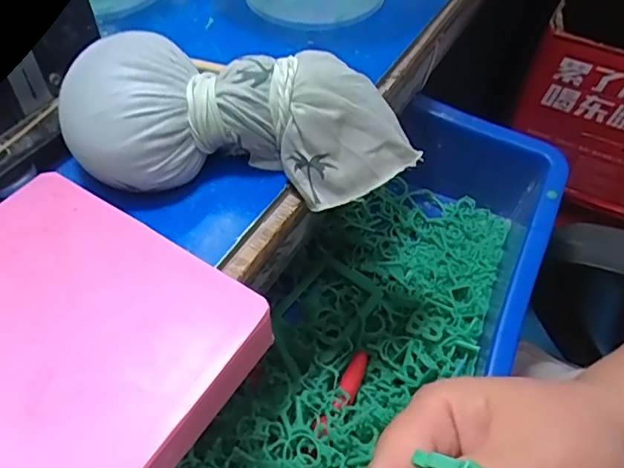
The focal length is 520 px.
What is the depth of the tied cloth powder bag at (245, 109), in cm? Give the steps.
Edge pixels: (59, 116), (423, 153)
Physical span ≈ 15.4 cm
Span in pixels = √((423 - 59)² + (153 - 116)²) = 366 px
Distance = focal length · physical span / span in pixels = 520 · 15.4 / 366 = 21.9 cm
